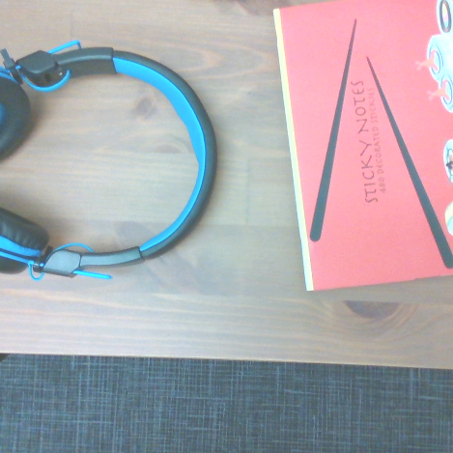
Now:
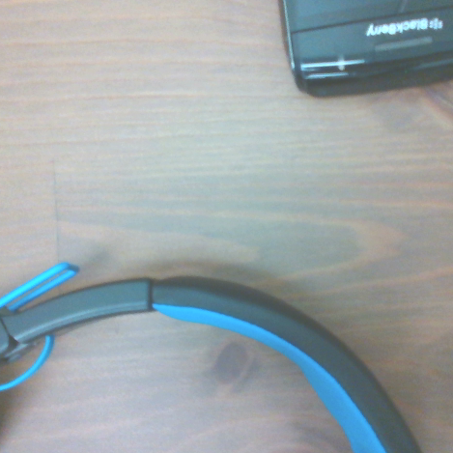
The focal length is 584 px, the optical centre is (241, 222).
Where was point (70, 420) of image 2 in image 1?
[69, 126]
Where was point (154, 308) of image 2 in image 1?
[113, 60]
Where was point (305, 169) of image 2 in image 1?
[184, 25]
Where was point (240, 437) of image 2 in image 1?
[145, 138]
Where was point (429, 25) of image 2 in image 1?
out of view
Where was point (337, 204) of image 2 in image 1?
[196, 42]
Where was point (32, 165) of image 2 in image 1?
[62, 11]
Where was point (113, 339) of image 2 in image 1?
[92, 92]
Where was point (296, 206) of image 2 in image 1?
[178, 41]
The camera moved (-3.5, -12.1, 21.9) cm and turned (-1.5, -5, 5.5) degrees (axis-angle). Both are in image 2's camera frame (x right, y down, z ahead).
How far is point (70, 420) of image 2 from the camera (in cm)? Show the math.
Match in image 1: (69, 126)
Lens distortion: small
With the camera's turn undone = (69, 126) rotated by (1.5, 5, -5.5) degrees = (114, 127)
Shift in y = 127 − 420 = -293 px
Pixels from centre = 127 − 222 = -95 px
Depth = (focal length × move down − pixels from centre × move ahead) / shift = (584 × (-12.1) − (-95) × 21.9) / (-293) = (-7066.4 − (-2080.5)) / (-293) = -4985.9 / (-293) = 17.0 cm
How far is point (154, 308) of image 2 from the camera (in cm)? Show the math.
Match in image 1: (113, 60)
Lens distortion: small
With the camera's turn undone = (113, 60) rotated by (1.5, 5, -5.5) degrees = (149, 57)
Shift in y = 57 − 308 = -251 px
Pixels from centre = 57 − 222 = -165 px
Depth = (focal length × move down − pixels from centre × move ahead) / shift = (584 × (-12.1) − (-165) × 21.9) / (-251) = (-7066.4 − (-3613.5)) / (-251) = -3452.9 / (-251) = 13.8 cm
